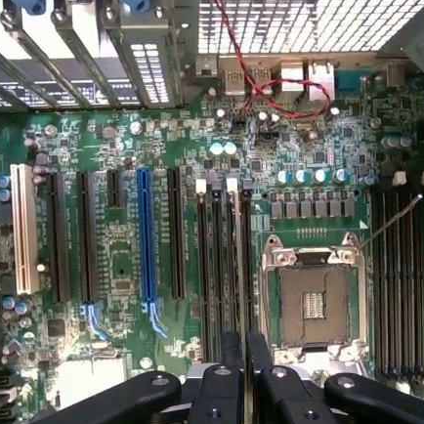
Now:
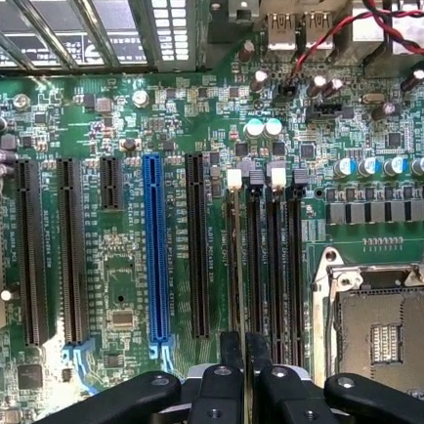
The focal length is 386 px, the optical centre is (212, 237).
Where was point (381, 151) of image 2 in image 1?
[310, 165]
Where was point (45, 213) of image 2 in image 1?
[67, 210]
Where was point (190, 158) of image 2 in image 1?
[171, 171]
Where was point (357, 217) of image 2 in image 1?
[291, 213]
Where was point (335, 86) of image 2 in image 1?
[274, 119]
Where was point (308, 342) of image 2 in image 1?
[257, 303]
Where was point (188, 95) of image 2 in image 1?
[169, 125]
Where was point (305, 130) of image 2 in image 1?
[254, 150]
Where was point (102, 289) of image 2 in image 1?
[108, 265]
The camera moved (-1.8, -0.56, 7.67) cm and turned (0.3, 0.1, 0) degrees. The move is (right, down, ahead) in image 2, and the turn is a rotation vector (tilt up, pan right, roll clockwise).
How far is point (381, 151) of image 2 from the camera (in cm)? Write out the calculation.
Same point in image 1: (310, 165)
Lens distortion: small
Without the rotation = (310, 165) rotated by (-0.3, -0.1, 0) degrees = (309, 167)
Disparity in x = 309 - 381 = -72 px
Pixels from centre = 309 - 212 = 97 px
Depth = (focal length * move right - pixels from centre * move ahead) / disparity = (386 * (-1.8) - 97 * 7.67) / (-72) = (-694.8 - 743.99) / (-72) = -1438.79 / (-72) = 20.0 cm
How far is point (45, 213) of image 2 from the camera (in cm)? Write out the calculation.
Same point in image 1: (67, 210)
Lens distortion: small
Without the rotation = (67, 210) rotated by (-0.3, -0.1, 0) degrees = (66, 212)
Disparity in x = 66 - 45 = 21 px
Pixels from centre = 66 - 212 = -146 px
Depth = (focal length * move right - pixels from centre * move ahead) / disparity = (386 * (-1.8) - (-146) * 7.67) / 21 = (-694.8 - (-1119.82)) / 21 = 425.02 / 21 = 20.2 cm
